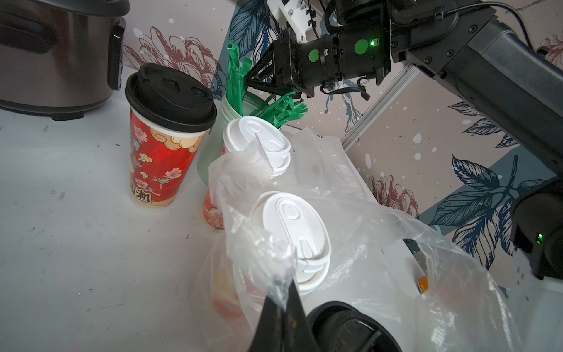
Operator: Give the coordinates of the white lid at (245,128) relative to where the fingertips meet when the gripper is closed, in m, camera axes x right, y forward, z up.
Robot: (-0.040, 0.133, 0.097)
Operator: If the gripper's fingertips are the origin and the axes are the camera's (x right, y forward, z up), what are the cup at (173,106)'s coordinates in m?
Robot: (-0.102, 0.092, 0.108)
